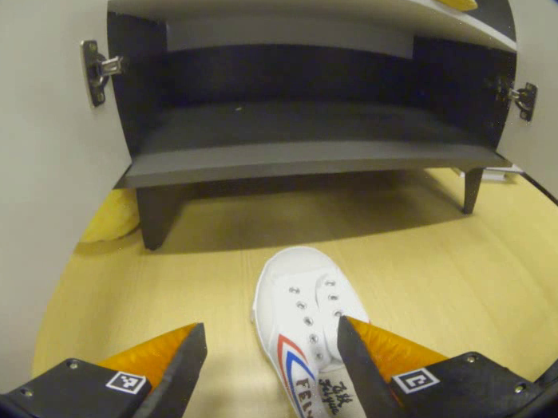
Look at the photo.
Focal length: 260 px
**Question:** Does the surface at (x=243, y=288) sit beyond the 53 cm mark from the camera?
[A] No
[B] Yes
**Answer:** A

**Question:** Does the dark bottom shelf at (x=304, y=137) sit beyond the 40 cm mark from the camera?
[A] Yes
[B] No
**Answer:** B

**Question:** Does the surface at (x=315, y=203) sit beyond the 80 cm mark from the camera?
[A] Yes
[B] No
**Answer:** B

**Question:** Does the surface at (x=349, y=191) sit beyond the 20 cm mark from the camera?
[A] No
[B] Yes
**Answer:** B

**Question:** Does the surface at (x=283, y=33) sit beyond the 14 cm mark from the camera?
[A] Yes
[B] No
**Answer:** A

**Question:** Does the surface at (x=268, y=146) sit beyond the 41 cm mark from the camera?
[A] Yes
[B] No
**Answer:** B

